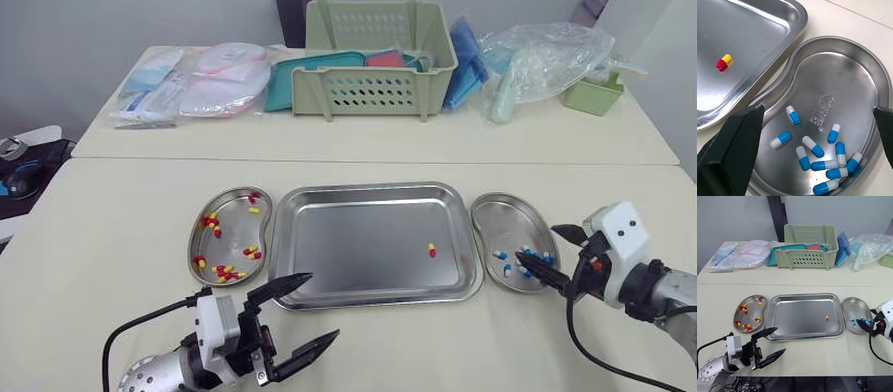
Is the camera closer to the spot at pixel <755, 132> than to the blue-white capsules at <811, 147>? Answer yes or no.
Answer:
Yes
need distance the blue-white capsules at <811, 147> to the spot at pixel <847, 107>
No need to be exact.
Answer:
Roughly 6 cm
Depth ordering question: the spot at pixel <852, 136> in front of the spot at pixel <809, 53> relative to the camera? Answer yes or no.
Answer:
Yes
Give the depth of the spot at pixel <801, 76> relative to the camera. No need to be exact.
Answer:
Roughly 18 cm
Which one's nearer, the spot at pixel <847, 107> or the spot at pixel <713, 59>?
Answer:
The spot at pixel <847, 107>
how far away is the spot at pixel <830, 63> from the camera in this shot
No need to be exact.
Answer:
Roughly 19 cm
